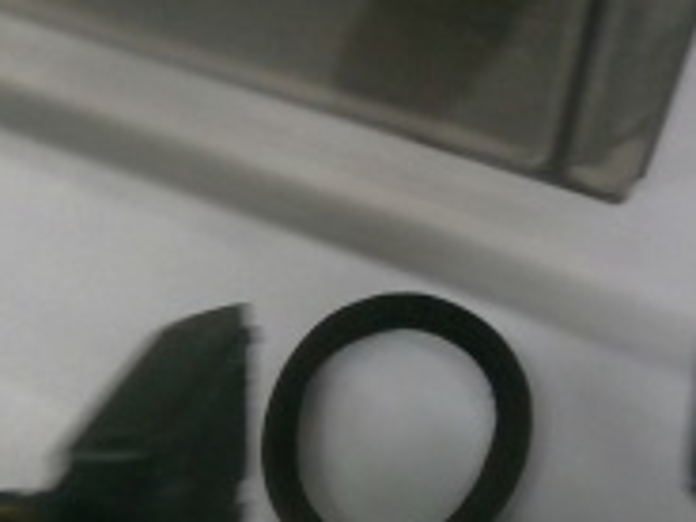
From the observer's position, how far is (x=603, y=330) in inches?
5.92

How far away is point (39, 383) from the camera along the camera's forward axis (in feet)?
0.497

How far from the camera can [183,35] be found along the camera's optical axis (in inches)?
3.52

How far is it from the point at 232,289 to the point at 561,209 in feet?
0.223

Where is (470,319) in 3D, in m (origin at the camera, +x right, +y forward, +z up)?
(0.023, 0.151, -0.011)

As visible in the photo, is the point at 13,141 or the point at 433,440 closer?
the point at 433,440

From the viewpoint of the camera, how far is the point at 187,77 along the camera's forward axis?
195mm

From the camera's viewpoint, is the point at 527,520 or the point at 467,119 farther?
the point at 527,520

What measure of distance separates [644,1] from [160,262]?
12.2 cm

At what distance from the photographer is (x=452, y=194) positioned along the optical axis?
0.561 feet

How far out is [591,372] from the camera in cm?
14.6

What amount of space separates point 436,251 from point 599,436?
4.8 centimetres

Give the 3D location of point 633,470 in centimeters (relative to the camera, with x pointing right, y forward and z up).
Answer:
(4.9, 13.5, -3.6)

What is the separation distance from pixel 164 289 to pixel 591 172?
10.3 centimetres

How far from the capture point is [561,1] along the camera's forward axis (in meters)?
0.063

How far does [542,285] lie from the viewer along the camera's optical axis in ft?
0.515

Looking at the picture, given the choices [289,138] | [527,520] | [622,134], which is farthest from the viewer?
[289,138]
